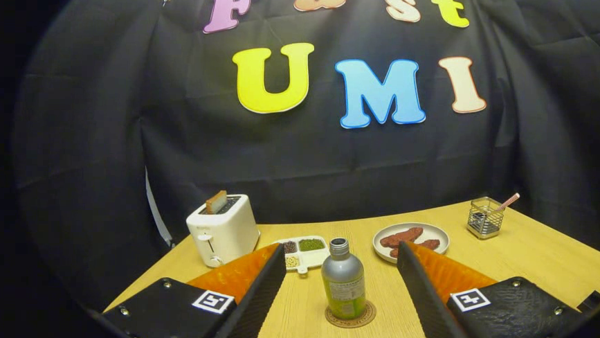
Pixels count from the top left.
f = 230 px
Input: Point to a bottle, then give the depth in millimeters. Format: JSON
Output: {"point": [343, 279], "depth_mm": 248}
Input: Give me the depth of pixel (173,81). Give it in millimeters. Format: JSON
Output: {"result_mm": 748}
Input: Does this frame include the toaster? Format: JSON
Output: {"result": true}
